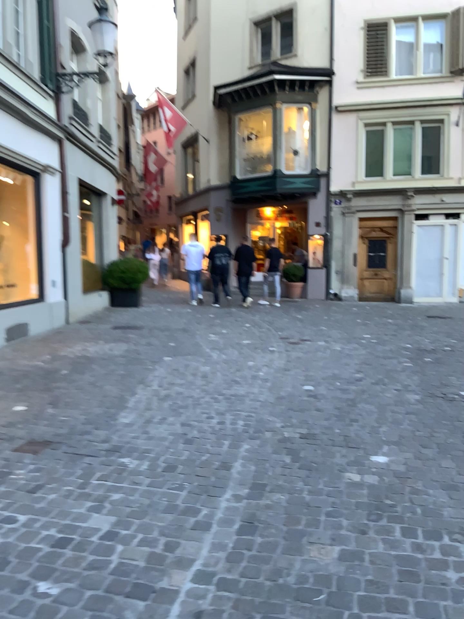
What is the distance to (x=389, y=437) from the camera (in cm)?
338

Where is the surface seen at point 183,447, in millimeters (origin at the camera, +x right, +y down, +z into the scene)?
(-300, 918, 3270)

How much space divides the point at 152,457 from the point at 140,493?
0.46 m

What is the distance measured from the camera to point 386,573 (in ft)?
6.52

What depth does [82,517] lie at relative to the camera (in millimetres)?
2408

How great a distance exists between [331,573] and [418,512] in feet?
2.11

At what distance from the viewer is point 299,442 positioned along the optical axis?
3.34 metres

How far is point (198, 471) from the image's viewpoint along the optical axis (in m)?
2.92

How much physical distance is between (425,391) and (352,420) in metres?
1.06

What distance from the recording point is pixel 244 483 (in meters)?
2.77

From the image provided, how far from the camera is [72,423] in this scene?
3.66 m

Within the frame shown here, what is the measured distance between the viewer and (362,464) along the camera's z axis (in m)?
2.97

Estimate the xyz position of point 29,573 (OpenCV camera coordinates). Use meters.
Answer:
(-0.78, 1.05, 2.00)

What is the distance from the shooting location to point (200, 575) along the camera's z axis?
2.01m

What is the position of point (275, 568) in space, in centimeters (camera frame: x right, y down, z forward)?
(18, 105, 205)
